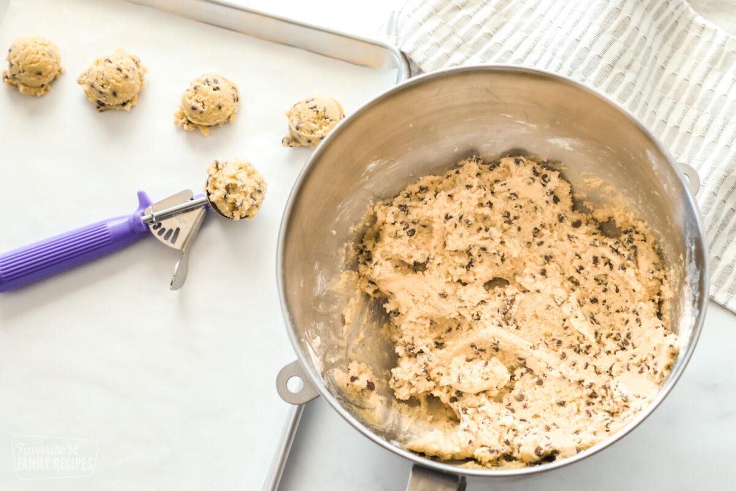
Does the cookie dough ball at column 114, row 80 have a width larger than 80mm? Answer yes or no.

no

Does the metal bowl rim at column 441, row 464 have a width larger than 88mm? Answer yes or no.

yes

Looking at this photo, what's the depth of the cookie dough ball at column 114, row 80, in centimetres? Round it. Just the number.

45

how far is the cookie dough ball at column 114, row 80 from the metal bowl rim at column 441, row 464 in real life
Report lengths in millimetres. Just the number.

301

